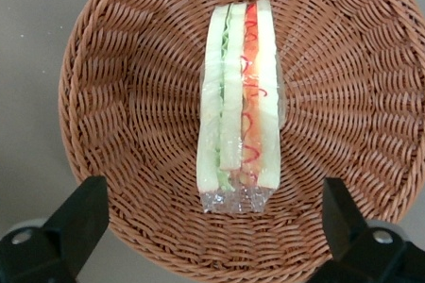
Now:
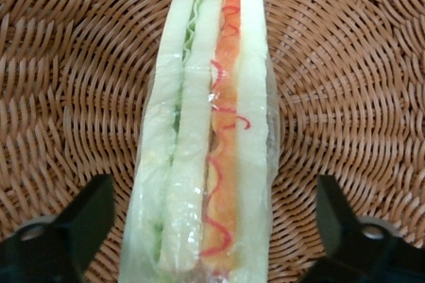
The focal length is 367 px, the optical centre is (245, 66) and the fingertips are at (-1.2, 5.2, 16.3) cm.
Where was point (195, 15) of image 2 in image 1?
[227, 27]
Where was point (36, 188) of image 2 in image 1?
[113, 149]
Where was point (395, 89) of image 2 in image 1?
[364, 77]
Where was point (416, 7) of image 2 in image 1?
[374, 20]
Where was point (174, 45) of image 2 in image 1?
[215, 46]
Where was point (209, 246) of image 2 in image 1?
[247, 158]
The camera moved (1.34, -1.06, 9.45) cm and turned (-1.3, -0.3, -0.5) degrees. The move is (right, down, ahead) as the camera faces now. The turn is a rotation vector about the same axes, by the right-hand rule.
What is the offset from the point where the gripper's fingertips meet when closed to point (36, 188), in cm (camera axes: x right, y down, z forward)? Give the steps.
In image 1: (113, 149)
Lens distortion: small
Corrected for the turn = (113, 149) rotated by (1.3, 0.3, 0.5) degrees = (115, 139)
Disparity in x = 115 - 36 = 79 px
Pixels from centre = 115 - 245 = -130 px
Depth = (focal length * move right - pixels from centre * move ahead) / disparity = (367 * 1.34 - (-130) * 9.45) / 79 = (491.78 - (-1228.5)) / 79 = 1720.28 / 79 = 21.8 cm
Right of the camera = (x - centre x) * depth / focal length = (36 - 245) * 21.8 / 367 = -12.4 cm
Down from the camera = (y - centre y) * depth / focal length = (188 - 66) * 21.8 / 367 = 7.2 cm
Offset = (right, down, depth) - fingertips = (-12.4, 7.2, 21.8) - (-1.2, 5.2, 16.3) = (-11.2, 2.0, 5.5) cm
Is that point where the fingertips would close? no
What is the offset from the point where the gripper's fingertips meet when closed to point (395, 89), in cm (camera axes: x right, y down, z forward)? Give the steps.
In image 1: (364, 77)
Lens distortion: small
Corrected for the turn = (364, 77) rotated by (1.3, 0.3, 0.5) degrees = (366, 70)
Disparity in x = 366 - 395 = -29 px
Pixels from centre = 366 - 245 = 121 px
Depth = (focal length * move right - pixels from centre * move ahead) / disparity = (367 * 1.34 - 121 * 9.45) / (-29) = (491.78 - 1143.45) / (-29) = -651.67 / (-29) = 22.5 cm
Right of the camera = (x - centre x) * depth / focal length = (395 - 245) * 22.5 / 367 = 9.2 cm
Down from the camera = (y - centre y) * depth / focal length = (89 - 66) * 22.5 / 367 = 1.4 cm
Offset = (right, down, depth) - fingertips = (9.2, 1.4, 22.5) - (-1.2, 5.2, 16.3) = (10.4, -3.8, 6.2) cm
Is that point where the fingertips would close? no
